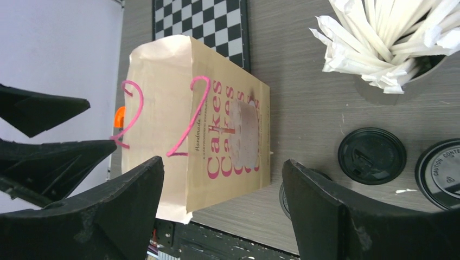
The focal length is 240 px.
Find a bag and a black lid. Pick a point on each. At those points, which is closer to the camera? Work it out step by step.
Bag: at (211, 115), depth ≈ 31.3 cm
Black lid: at (371, 149), depth ≈ 37.4 cm
Depths: 31.3 < 37.4
Closer: bag
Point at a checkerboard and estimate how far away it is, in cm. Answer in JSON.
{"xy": [210, 20], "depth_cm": 58.1}
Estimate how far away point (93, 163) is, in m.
0.246
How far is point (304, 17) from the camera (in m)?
0.472
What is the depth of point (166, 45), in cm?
30.7
